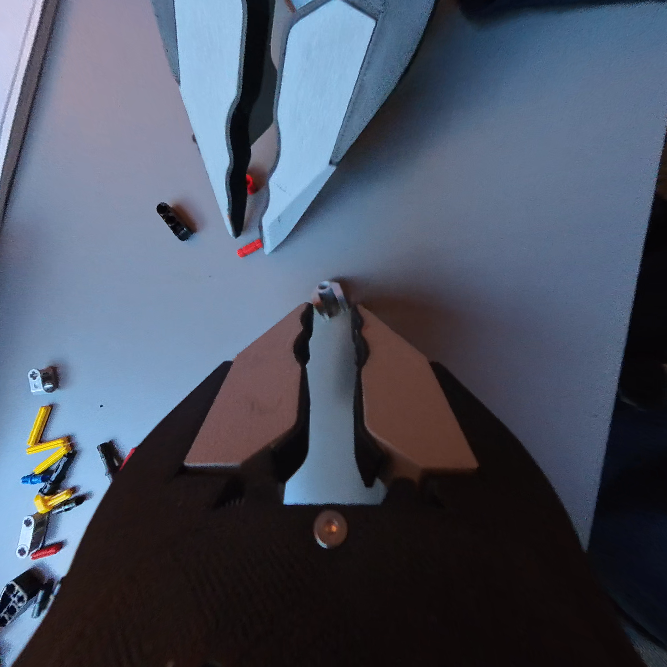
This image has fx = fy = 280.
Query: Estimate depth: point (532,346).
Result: 147 mm.
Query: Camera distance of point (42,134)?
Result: 175 mm.
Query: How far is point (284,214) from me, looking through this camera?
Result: 131 mm.
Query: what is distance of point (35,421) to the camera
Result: 162 mm.
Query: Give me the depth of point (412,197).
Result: 155 mm.
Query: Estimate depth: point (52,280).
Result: 170 mm.
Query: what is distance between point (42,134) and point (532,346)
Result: 316 mm.
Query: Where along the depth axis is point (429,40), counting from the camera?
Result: 158 mm.
